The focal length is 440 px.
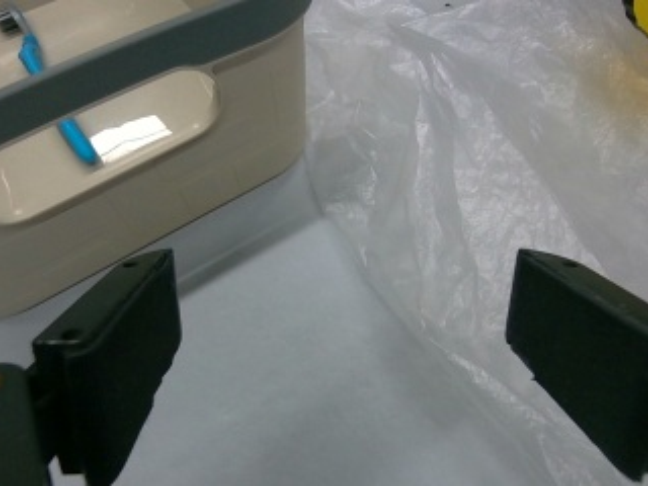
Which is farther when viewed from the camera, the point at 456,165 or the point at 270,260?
the point at 456,165

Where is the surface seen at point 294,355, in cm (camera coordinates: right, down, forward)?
(-1.1, 4.1, 16.2)

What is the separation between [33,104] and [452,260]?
6.03 inches

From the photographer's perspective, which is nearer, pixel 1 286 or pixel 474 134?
pixel 1 286

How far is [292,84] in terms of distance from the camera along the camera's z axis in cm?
17.0

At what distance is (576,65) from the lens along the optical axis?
24.0cm

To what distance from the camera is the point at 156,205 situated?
0.174 m

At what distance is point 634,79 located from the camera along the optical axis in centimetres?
23.2

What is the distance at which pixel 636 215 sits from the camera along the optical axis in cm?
18.7

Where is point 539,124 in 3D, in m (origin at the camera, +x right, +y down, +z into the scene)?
(0.106, -0.058, 0.218)

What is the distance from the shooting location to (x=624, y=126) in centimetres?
21.4

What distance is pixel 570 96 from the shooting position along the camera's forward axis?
228 millimetres

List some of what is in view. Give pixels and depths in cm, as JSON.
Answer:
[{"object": "bin wall", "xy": [82, 244], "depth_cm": 16.5}]

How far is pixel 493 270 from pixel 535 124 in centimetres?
8.9

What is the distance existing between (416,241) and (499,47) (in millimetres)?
144

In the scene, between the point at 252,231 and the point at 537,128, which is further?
the point at 537,128

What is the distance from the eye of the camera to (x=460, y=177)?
0.667 feet

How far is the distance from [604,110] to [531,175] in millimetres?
60
